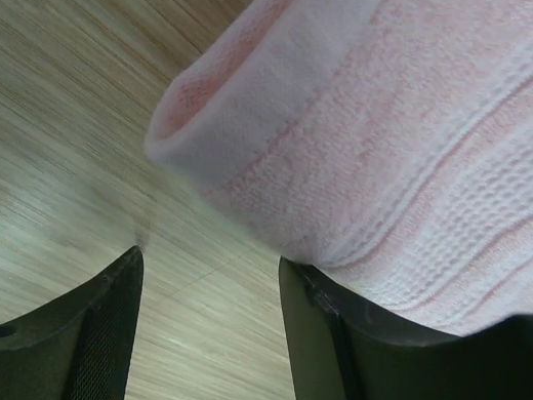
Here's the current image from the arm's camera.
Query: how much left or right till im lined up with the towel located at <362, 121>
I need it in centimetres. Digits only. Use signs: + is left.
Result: -4.2
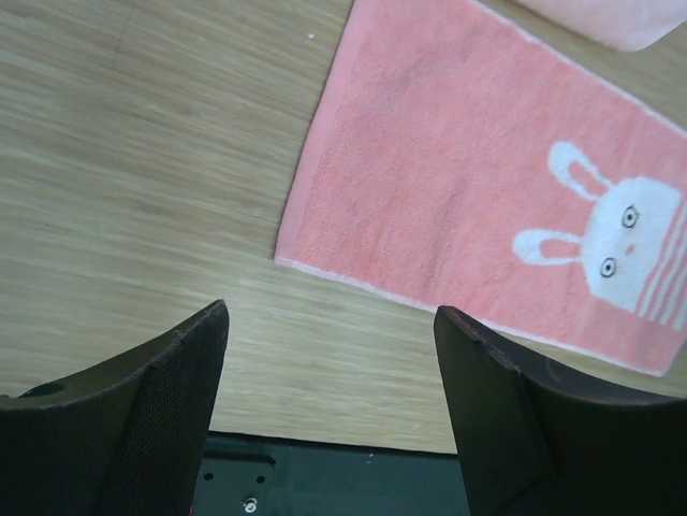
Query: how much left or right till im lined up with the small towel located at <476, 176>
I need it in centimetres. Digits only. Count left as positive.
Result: -11.5
